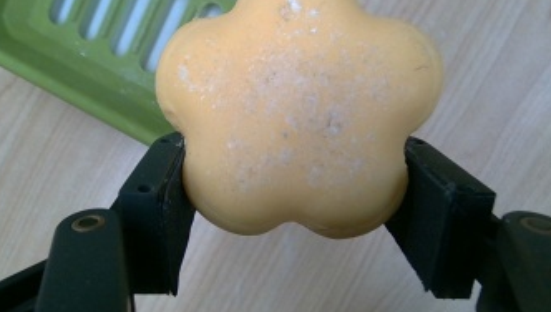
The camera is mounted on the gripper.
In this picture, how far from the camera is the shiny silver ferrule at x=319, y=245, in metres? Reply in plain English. This photo doesn't show any shiny silver ferrule.
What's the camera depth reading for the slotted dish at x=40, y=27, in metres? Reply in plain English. Its depth is about 0.165 m.
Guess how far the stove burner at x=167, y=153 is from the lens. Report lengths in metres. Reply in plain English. I can't find the stove burner in this picture.
